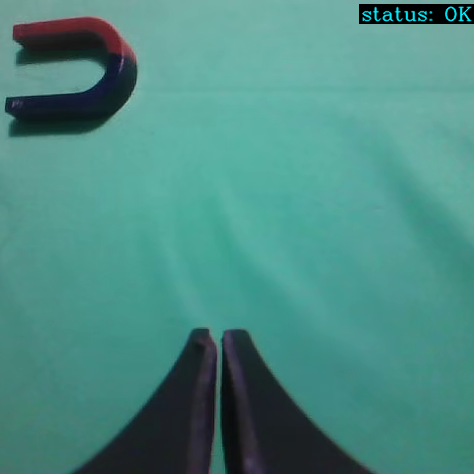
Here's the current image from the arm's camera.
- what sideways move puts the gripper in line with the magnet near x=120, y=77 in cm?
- 5.5 cm to the left
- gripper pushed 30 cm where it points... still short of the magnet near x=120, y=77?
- No
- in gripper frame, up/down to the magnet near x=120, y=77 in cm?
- 2.8 cm up
